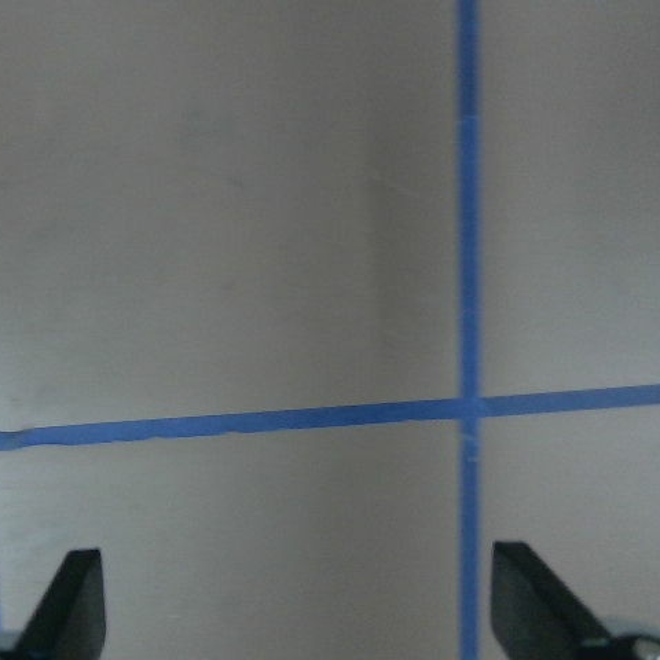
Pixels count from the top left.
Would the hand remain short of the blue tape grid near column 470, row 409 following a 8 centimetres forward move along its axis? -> Yes.
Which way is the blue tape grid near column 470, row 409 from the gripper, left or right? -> Right.
